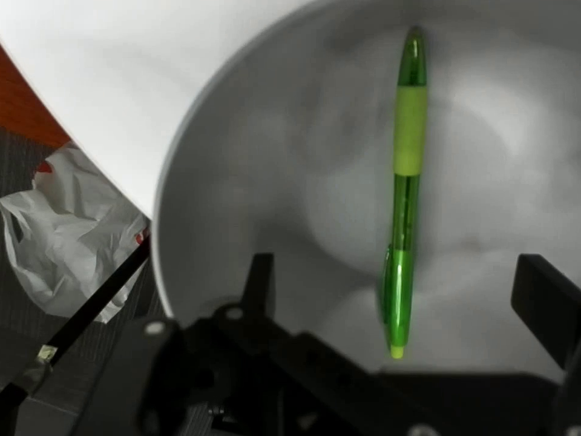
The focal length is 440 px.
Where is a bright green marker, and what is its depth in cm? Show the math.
Pixel: (404, 206)
Endpoints: (391, 356), (417, 30)
Span in the image = √((417 - 391)² + (356 - 30)²) = 327 px
Real span ≈ 13.5 cm
Depth = focal length × real span / span in the image = 440 × 13.5 / 327 = 18.2 cm
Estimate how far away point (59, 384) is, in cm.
132.3
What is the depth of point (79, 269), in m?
0.85
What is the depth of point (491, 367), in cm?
19.4
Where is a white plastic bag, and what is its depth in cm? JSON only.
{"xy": [76, 236], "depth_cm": 80.0}
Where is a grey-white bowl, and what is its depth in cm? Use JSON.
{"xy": [282, 152], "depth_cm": 17.1}
